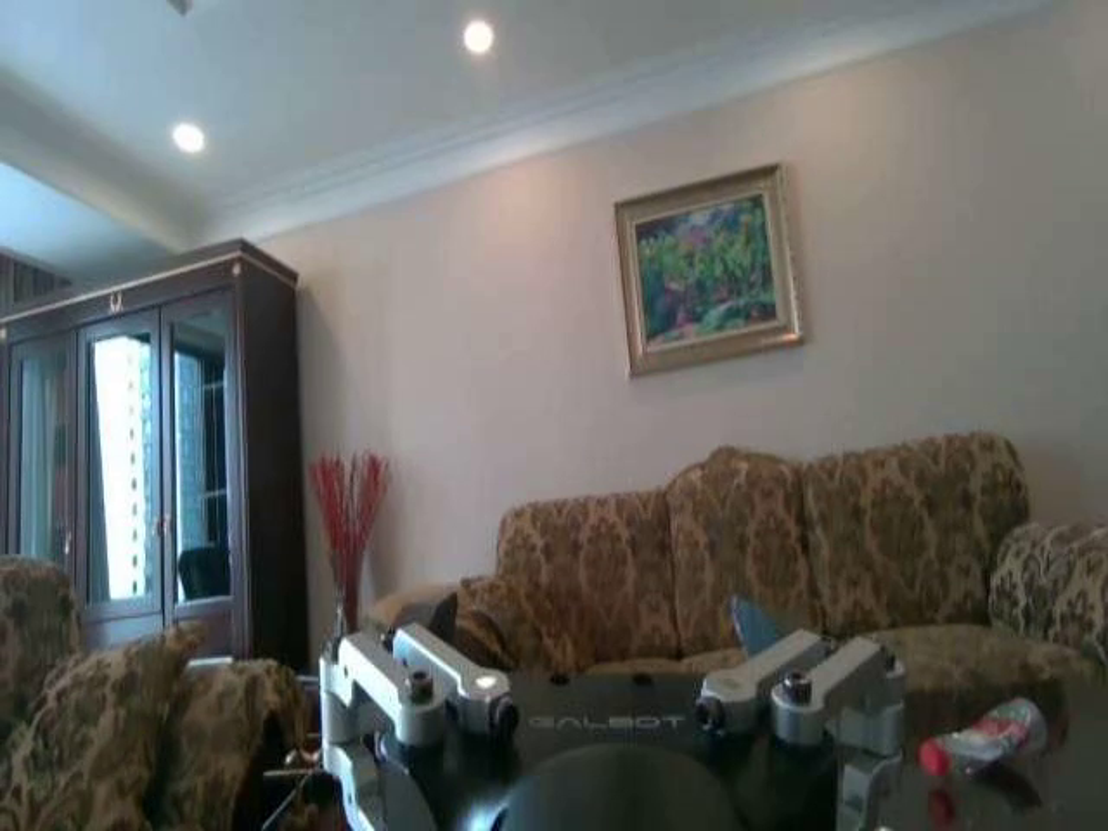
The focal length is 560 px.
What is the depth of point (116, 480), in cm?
282.3
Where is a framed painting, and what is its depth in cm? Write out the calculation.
Location: (705, 250)
Edges: (622, 280), (792, 258)
Size in pixels = √((792 - 622)² + (280 - 258)²) = 171 px
Real size ≈ 78.5 cm
Distance = focal length · real size / size in pixels = 560 · 78.5 / 171 = 257.1 cm
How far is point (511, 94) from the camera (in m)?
2.856
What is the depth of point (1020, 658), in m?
1.482
